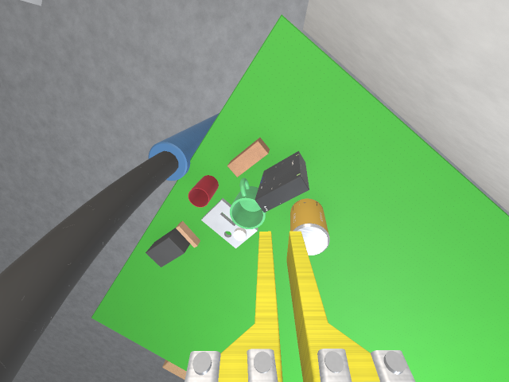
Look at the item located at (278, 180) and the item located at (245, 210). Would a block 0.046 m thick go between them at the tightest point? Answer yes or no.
no

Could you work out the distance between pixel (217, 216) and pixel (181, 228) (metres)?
0.099 m

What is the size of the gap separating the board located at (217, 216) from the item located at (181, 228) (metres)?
0.051 m

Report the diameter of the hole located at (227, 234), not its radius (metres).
0.019 m

